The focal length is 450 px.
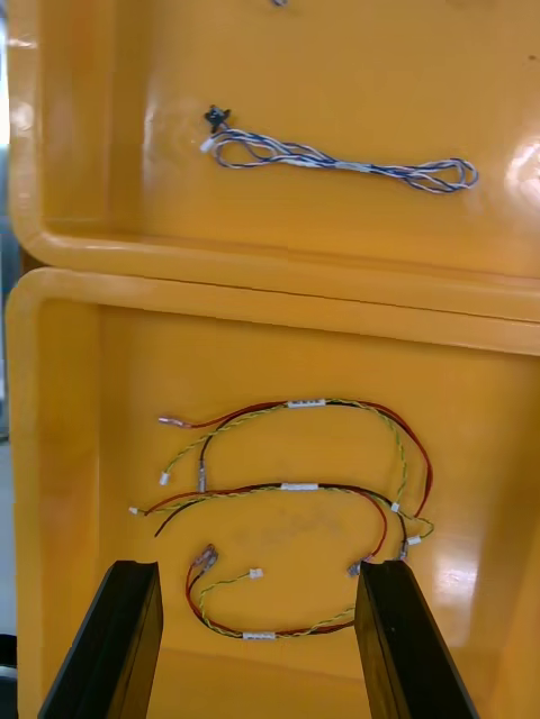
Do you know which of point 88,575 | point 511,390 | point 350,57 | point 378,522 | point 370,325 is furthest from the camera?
point 88,575

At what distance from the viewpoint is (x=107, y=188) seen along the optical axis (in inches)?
10.32

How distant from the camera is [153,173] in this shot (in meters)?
0.259

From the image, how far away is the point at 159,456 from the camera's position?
300mm

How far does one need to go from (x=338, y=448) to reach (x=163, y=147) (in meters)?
0.212

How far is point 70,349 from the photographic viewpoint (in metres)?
0.252

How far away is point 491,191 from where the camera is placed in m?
0.245

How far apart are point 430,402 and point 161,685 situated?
0.279 metres

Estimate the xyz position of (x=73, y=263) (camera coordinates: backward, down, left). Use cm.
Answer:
(-21.0, -4.5, 8.9)

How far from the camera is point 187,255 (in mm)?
206

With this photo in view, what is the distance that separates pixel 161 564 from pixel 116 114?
299mm

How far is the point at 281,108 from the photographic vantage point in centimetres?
24.4

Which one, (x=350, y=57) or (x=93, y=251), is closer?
(x=93, y=251)

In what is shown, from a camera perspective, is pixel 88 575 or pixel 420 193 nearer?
pixel 420 193

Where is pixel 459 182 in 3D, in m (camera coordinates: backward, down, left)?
(-0.244, -0.098, -0.110)

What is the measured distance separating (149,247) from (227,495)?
17.4 cm

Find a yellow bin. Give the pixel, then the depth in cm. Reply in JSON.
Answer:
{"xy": [69, 338], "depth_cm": 24.9}

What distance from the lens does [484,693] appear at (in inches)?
12.76
